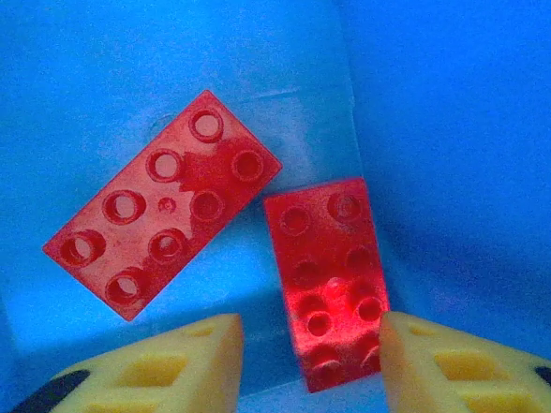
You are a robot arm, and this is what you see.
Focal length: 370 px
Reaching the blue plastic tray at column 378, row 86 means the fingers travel 0.021 m right, 0.053 m up and 0.048 m forward.
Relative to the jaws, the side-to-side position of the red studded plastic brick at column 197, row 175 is 0.032 m left.
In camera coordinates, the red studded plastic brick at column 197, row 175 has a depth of 0.103 m.
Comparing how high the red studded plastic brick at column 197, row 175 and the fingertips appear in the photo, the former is higher.
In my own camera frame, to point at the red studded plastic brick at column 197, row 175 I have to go up.
